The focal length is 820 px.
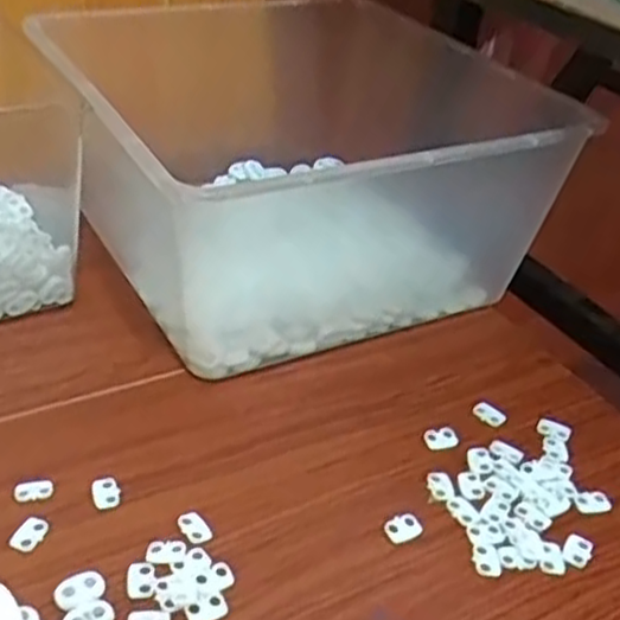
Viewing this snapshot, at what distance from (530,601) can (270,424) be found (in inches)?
6.64

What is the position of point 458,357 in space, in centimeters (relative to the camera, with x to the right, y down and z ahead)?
(9.6, 3.1, 53.4)

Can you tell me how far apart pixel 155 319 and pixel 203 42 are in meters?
0.259

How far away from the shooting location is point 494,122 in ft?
2.010

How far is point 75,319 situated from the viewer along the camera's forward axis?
21.24 inches

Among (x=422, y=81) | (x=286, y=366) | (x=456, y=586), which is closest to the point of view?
(x=456, y=586)

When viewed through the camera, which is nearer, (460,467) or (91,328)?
(460,467)

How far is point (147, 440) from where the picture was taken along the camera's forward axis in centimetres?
45.5

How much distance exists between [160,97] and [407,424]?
1.167 feet

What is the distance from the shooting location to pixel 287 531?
41.4cm

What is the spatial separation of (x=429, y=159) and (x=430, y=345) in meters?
0.137

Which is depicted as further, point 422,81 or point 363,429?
point 422,81

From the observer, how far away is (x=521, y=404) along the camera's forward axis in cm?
50.2

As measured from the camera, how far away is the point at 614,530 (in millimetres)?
432

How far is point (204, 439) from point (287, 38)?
1.253 feet

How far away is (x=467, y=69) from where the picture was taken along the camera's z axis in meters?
0.622

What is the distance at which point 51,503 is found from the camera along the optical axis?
41.0cm

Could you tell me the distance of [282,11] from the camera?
2.220 ft

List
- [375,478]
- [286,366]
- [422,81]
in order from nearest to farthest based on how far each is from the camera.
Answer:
[375,478]
[286,366]
[422,81]

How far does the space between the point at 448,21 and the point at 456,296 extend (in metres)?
0.243

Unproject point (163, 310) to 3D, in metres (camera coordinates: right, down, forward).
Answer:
(-0.093, 0.000, 0.518)

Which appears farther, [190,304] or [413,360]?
[413,360]

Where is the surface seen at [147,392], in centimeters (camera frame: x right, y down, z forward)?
(-9.7, 4.9, 48.4)
